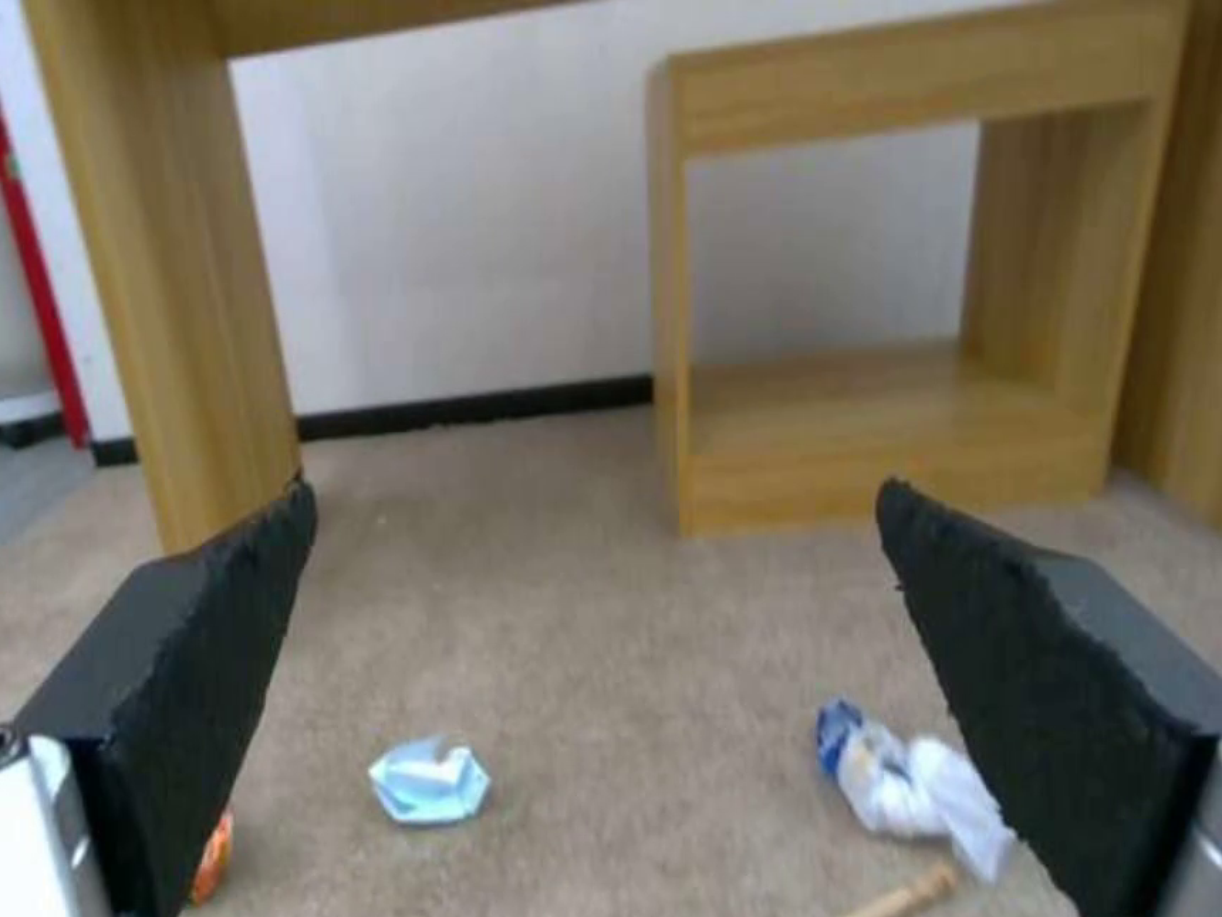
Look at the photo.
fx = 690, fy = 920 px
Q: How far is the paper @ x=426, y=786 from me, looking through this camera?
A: Measured from the camera, the paper @ x=426, y=786 is 26.3 inches away.
